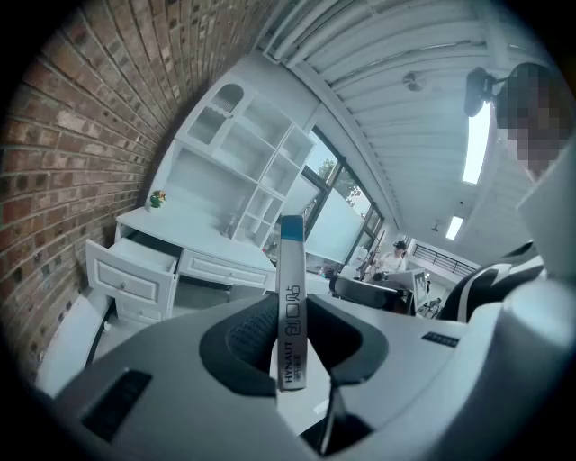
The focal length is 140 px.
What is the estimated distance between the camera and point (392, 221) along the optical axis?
3702mm

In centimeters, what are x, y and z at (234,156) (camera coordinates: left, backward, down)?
(50.3, -109.7, -67.0)

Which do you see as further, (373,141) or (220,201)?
(373,141)

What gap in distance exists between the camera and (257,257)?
101.1cm

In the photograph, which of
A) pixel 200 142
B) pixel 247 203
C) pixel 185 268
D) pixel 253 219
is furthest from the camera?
pixel 253 219

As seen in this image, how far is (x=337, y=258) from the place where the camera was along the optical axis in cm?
308.5

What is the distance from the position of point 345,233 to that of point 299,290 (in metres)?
3.053

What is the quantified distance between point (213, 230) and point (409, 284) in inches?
46.57

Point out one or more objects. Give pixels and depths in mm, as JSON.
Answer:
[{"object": "box", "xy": [292, 297], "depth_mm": 98}]

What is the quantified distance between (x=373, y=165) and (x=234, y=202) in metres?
2.410

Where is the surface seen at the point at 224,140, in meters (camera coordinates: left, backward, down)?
(0.573, -1.001, -0.782)

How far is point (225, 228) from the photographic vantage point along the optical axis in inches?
47.59

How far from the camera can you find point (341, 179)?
7.753ft

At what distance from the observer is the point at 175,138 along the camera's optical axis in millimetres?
639

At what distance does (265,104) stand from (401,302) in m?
1.440

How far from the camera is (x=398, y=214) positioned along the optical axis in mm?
3388

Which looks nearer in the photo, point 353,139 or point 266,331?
point 266,331

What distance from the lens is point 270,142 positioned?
3.944 feet
